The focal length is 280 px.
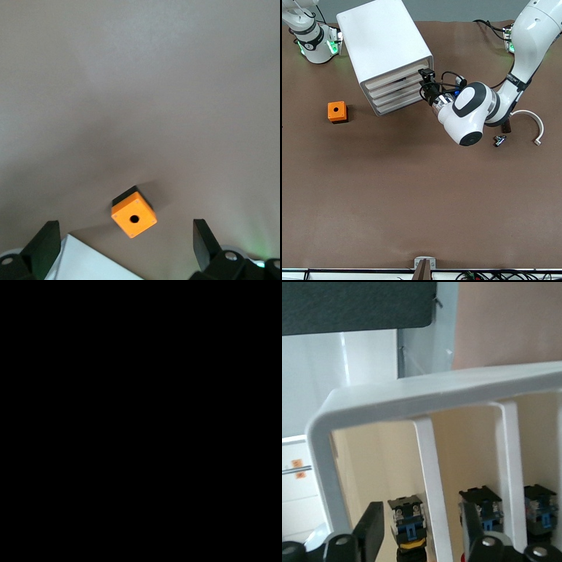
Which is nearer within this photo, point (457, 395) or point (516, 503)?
point (457, 395)

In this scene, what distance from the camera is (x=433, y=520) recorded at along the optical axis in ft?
0.722

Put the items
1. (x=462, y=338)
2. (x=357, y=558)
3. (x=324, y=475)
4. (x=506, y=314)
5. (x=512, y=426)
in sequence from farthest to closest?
(x=462, y=338)
(x=506, y=314)
(x=512, y=426)
(x=324, y=475)
(x=357, y=558)

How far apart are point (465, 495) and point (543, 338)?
0.247m

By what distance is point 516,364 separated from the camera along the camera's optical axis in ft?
1.455

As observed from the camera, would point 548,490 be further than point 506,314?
No

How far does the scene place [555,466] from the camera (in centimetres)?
26.6

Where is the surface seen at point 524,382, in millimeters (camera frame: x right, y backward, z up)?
(73, -195, 28)

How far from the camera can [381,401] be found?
0.177m

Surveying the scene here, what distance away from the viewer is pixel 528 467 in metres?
0.294

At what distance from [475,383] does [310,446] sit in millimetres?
116

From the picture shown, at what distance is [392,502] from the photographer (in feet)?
0.933

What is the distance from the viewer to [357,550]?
0.115m

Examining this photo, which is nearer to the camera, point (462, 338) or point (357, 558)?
point (357, 558)

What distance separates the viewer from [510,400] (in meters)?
0.204

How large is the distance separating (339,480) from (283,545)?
0.205 feet

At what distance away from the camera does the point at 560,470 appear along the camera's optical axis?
0.856 feet

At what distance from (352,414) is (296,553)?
8.2 cm

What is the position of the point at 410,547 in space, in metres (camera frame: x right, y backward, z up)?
(-0.011, -0.272, -0.121)

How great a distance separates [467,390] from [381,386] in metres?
0.146

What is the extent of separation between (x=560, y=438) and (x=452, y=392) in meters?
0.132

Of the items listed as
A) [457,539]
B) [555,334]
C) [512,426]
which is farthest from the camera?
[555,334]

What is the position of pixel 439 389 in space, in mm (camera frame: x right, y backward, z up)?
(13, -197, 23)
